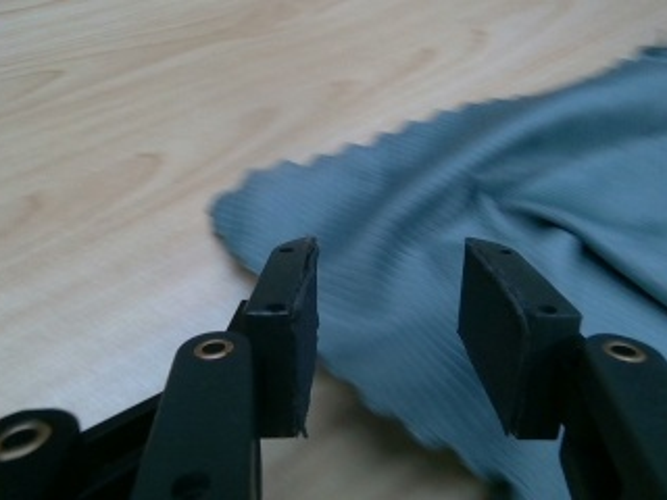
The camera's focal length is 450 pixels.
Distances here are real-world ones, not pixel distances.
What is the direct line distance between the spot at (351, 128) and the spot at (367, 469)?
127 millimetres
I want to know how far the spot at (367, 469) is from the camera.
122 millimetres
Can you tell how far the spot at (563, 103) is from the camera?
184 millimetres
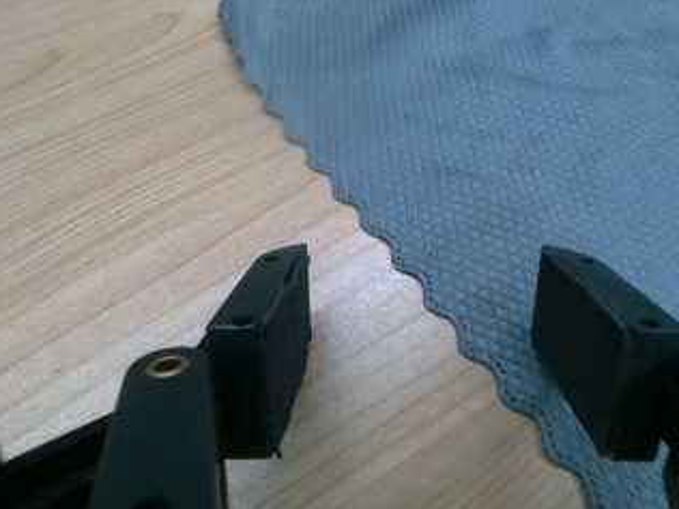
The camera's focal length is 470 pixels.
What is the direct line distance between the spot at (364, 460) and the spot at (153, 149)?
106 millimetres
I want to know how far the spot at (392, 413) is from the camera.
98 millimetres
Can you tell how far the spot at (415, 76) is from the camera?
153 millimetres
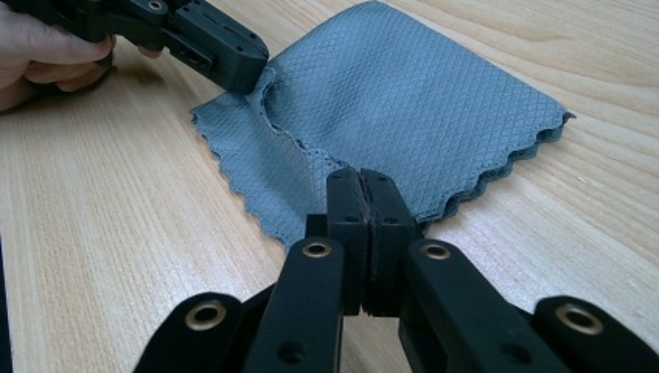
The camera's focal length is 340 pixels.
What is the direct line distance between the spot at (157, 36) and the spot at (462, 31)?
150 millimetres
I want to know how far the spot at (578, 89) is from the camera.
145 millimetres
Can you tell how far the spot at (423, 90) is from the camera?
148 millimetres
